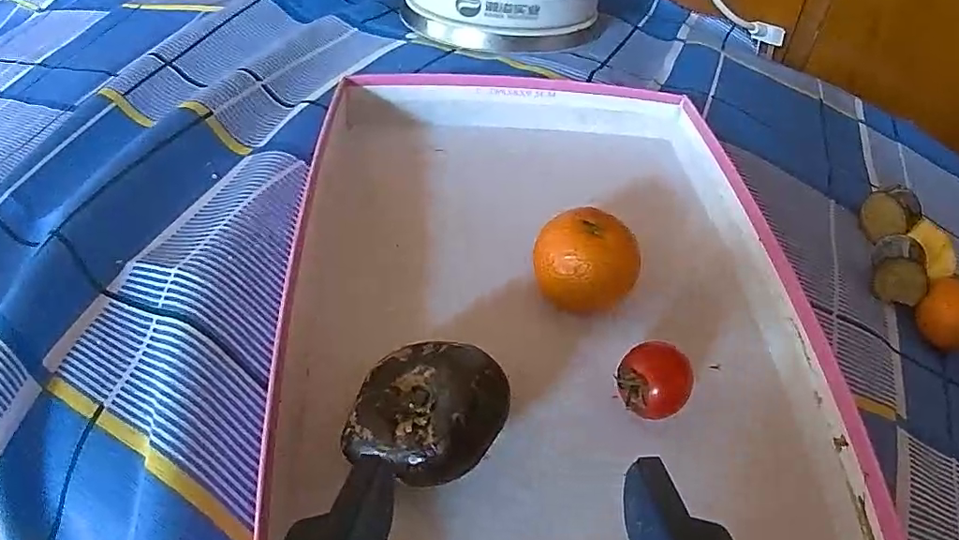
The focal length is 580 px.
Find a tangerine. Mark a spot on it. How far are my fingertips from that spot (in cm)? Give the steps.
Where the fingertips would meet: at (504, 466), depth ≈ 13.1 cm
Tangerine: at (586, 260), depth ≈ 19.9 cm
Ahead = object depth − fingertip depth = 19.9 − 13.1 = 6.8 cm
Right of the fingertips ≈ 2.8 cm
Down from the fingertips ≈ -5.4 cm
Distance = √(ahead² + right² + down²) = √(6.8² + 2.8² + (-5.4)²) = 9.1 cm
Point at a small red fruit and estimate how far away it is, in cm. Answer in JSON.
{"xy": [656, 379], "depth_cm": 17.9}
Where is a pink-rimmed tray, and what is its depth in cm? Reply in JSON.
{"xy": [792, 311], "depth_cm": 20.7}
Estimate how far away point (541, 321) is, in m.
0.22
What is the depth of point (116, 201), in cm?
21.7
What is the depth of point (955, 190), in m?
0.37
